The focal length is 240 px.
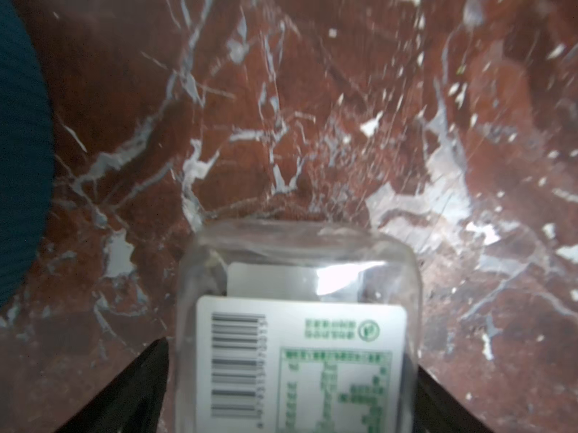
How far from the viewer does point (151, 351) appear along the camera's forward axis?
0.08 m

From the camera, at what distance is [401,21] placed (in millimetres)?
94

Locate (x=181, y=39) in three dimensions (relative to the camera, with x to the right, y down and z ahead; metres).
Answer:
(-0.044, -0.068, 0.096)

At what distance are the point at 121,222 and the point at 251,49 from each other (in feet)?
0.29

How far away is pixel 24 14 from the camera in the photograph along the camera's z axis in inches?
3.80

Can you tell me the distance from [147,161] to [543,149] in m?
0.15

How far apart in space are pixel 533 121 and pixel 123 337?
18.6 cm

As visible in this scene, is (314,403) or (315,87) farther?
(315,87)

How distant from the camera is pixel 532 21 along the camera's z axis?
0.09 meters

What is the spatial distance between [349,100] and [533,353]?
118 millimetres

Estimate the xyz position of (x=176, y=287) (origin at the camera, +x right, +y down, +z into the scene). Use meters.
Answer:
(-0.050, 0.029, 0.104)

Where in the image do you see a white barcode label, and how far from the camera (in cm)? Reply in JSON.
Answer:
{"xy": [297, 338], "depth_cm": 6.1}

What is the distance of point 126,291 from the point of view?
0.344 ft

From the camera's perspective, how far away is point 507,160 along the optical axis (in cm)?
9.7

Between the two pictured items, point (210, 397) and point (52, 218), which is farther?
point (52, 218)

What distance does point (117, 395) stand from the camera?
2.52 inches

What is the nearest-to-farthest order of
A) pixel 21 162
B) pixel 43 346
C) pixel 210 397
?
1. pixel 210 397
2. pixel 21 162
3. pixel 43 346

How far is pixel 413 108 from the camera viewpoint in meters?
0.10
